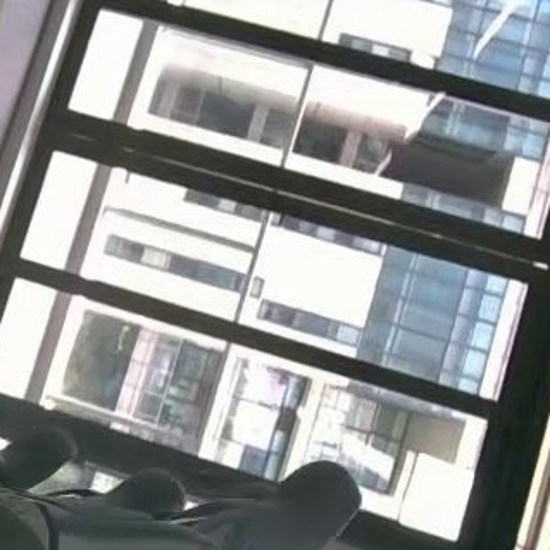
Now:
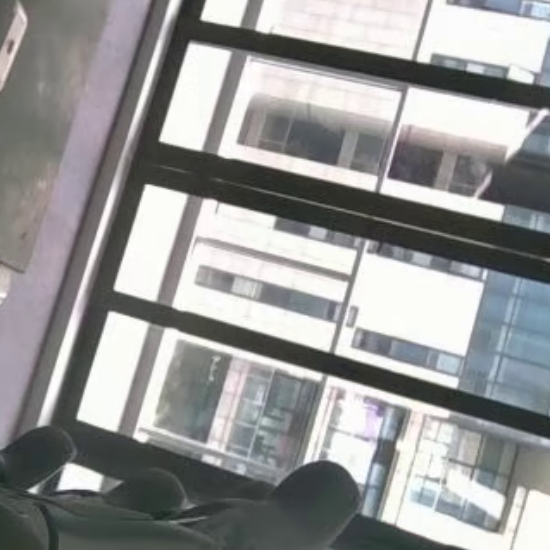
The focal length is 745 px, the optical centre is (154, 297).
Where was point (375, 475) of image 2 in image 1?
[276, 441]
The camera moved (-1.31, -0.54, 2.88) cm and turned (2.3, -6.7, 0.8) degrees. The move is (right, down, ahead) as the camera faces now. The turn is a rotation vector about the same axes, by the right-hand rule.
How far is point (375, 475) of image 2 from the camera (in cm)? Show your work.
In image 1: (276, 441)
Lens distortion: small
Without the rotation = (276, 441) rotated by (-2.3, 6.7, -0.8) degrees = (371, 474)
Parallax in x = 371 - 375 = -4 px, too small to triangulate
Estimated depth: about 245.0 cm
